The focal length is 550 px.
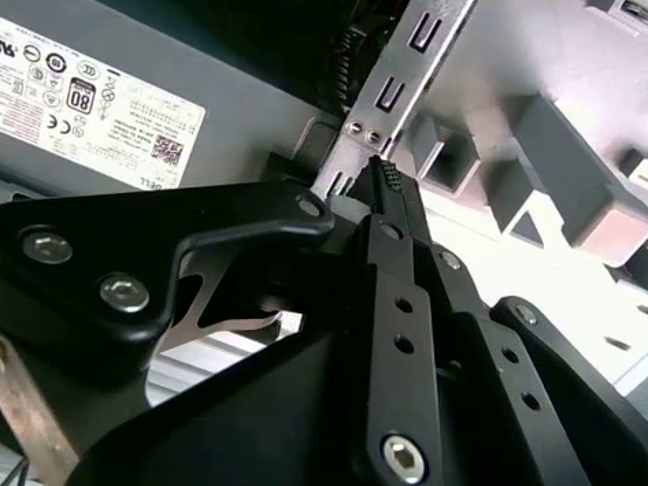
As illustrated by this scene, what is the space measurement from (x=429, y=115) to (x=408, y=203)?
0.219 meters

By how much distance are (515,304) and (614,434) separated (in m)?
0.033

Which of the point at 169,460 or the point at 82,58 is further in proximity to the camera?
the point at 82,58

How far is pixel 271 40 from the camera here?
0.228 meters

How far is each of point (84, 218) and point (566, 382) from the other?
91mm

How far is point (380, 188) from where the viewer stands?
147 mm

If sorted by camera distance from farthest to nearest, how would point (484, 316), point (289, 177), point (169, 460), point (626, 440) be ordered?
point (289, 177) → point (484, 316) → point (626, 440) → point (169, 460)

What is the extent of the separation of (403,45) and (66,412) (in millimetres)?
136

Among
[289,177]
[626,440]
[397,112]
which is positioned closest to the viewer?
[626,440]

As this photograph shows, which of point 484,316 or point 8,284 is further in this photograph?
point 484,316

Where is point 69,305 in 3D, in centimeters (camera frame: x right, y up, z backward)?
(-3.3, -0.8, -7.1)

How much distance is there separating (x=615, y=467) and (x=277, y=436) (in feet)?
0.195

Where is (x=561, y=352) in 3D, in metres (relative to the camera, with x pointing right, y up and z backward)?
(0.048, -0.022, -0.107)

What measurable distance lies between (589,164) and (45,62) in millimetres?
232

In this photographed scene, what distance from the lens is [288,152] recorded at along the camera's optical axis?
0.200m

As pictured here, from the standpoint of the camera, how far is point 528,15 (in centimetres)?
30.8

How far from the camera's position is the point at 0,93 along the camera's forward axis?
0.640ft

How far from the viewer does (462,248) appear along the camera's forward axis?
1.335ft

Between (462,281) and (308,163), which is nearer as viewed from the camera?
(462,281)

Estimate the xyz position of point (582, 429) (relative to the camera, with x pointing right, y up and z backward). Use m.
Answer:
(0.047, -0.034, -0.097)

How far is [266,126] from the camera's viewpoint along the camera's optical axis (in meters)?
0.195

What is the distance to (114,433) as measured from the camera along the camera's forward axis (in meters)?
0.064

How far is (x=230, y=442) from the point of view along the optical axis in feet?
0.220
